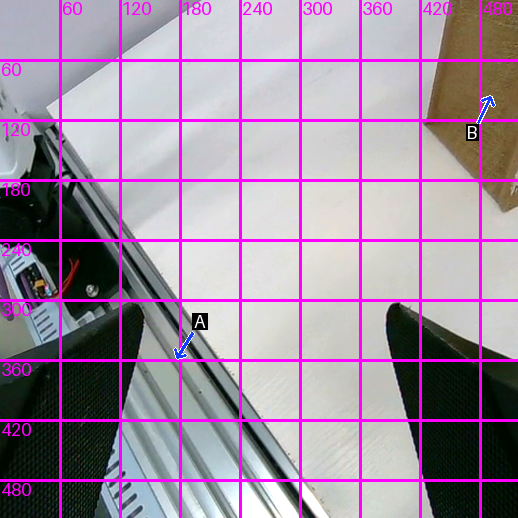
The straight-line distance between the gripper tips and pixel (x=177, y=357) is 27.5 cm.
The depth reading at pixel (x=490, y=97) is 36.1 cm.
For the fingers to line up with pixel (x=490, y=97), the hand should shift 19.3 cm right.
